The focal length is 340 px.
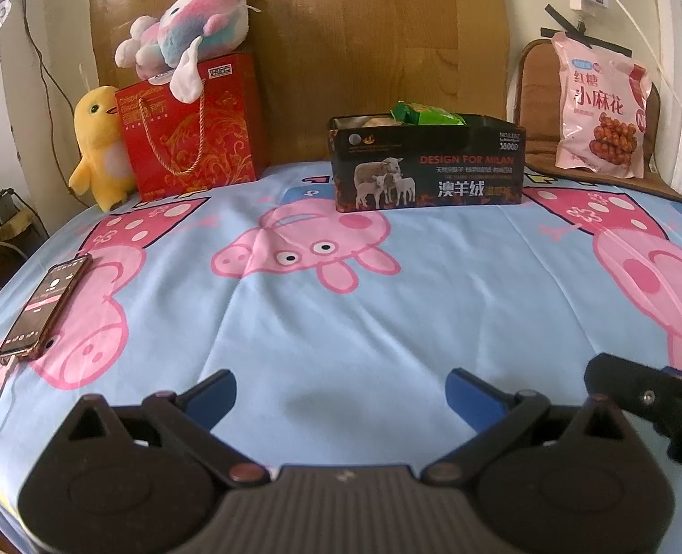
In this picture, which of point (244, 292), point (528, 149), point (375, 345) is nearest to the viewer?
point (375, 345)

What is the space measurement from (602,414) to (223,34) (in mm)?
506

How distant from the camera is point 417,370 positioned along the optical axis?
165 mm

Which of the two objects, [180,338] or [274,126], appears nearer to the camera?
[180,338]

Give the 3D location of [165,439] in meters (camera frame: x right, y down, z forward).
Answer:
(-0.045, 0.041, 0.069)

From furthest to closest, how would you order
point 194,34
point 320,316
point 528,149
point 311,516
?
point 528,149
point 194,34
point 320,316
point 311,516

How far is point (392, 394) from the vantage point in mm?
156

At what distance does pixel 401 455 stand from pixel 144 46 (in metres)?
0.55

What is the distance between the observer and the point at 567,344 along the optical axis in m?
0.16

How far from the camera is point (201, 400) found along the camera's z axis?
10.2cm

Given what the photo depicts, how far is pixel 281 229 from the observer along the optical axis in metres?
0.31

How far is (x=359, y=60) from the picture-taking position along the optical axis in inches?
17.51

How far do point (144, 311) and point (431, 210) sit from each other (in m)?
0.27

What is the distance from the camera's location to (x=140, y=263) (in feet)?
0.94

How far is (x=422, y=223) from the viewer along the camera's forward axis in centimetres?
29.2

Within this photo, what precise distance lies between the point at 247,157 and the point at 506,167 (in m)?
0.34

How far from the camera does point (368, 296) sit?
8.52 inches

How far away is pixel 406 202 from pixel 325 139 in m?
0.28

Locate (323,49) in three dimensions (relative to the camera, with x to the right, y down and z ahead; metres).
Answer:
(-0.029, -0.359, 0.436)

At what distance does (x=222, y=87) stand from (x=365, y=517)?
47.5cm

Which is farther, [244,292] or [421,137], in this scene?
[421,137]

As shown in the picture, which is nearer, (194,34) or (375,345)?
(375,345)

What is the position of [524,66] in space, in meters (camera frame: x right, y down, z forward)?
(0.302, -0.358, 0.415)
